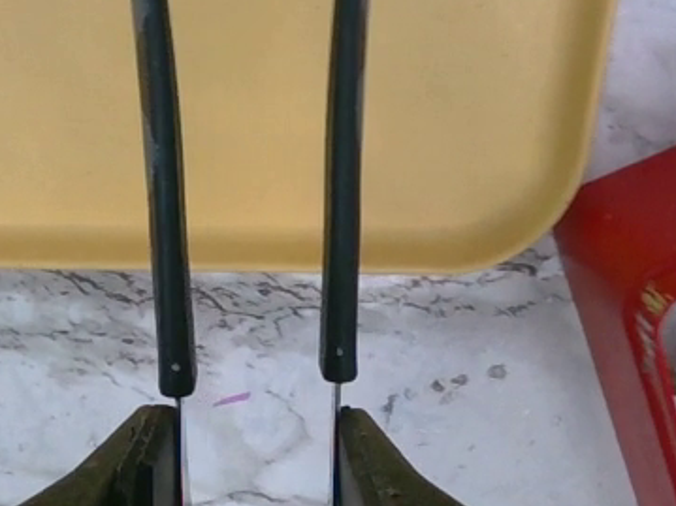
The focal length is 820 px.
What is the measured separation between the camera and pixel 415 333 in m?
0.252

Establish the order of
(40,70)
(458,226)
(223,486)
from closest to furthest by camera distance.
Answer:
(40,70)
(458,226)
(223,486)

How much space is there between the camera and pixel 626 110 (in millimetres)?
231

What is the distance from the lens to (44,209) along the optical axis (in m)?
0.225

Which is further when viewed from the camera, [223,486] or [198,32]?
[223,486]

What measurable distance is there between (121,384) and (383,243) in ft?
0.306

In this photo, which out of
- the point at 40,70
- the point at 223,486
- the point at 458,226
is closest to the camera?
the point at 40,70

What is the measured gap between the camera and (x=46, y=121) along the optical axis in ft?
0.708

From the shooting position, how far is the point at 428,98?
0.727ft

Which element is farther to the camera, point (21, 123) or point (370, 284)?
point (370, 284)

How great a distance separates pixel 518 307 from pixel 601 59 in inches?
3.05

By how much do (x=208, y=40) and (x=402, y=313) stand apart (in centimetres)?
9.7

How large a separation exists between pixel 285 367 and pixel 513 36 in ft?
0.379

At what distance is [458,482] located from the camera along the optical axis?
276 mm

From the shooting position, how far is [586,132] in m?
0.217

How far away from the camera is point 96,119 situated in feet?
0.710

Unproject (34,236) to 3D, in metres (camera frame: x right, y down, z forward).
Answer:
(-0.085, -0.005, 0.226)

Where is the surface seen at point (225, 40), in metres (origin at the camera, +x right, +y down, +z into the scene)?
(-0.029, -0.054, 0.212)

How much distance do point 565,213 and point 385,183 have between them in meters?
0.052

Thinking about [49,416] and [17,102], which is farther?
[49,416]

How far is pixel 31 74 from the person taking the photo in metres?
0.211

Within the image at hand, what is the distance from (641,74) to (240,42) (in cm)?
10.7

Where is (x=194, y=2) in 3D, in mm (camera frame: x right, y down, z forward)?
(-36, -62, 208)
